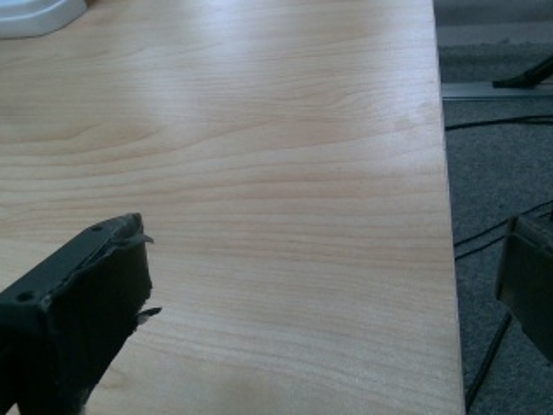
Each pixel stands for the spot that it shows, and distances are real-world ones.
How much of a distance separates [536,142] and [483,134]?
5.64 inches

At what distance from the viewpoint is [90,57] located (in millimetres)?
300

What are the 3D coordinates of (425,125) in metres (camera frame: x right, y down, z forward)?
(0.070, -0.039, 0.173)

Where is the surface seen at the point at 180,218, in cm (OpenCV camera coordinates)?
(-4.1, 0.5, 16.4)

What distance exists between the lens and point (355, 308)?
0.12 metres

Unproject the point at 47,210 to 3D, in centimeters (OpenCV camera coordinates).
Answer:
(-11.0, 0.1, 18.4)

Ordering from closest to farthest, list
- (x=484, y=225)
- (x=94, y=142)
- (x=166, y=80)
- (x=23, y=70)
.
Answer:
(x=94, y=142) < (x=166, y=80) < (x=23, y=70) < (x=484, y=225)

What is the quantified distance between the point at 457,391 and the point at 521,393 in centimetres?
72.6

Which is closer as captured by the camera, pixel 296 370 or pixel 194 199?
pixel 296 370

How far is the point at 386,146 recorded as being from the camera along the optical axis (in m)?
0.17

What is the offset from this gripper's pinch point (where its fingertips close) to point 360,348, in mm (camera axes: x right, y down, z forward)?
(12, 36, 1)

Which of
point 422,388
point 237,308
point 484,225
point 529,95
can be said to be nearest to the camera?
point 422,388

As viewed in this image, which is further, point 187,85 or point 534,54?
point 534,54

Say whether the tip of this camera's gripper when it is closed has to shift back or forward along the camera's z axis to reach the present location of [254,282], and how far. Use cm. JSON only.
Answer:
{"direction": "forward", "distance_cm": 2.3}

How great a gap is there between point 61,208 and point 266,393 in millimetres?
135

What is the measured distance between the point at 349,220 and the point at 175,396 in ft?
0.28

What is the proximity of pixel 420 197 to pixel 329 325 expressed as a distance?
63 mm

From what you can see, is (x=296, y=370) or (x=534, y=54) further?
(x=534, y=54)

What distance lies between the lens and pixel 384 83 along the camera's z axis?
7.93 inches

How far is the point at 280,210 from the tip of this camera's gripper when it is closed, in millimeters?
45

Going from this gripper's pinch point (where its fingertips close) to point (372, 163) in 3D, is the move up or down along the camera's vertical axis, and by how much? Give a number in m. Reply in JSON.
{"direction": "up", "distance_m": 0.026}

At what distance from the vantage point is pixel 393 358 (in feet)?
0.36

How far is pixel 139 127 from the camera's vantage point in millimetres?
218

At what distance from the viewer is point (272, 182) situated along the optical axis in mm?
167

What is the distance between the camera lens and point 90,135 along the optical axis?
8.73 inches

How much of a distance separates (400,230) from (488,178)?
1007mm

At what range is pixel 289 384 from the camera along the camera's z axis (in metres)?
0.11
